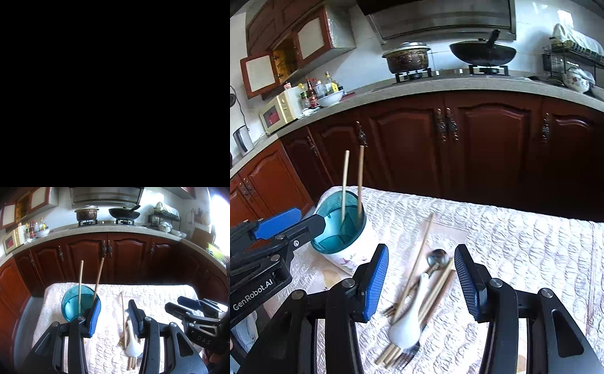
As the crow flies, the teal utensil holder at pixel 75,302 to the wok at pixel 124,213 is 84.2 cm.
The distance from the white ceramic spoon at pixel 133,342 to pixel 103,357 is 11.5 cm.
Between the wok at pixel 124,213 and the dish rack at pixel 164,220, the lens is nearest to the wok.
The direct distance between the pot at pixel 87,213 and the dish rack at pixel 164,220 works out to 110.0 cm.
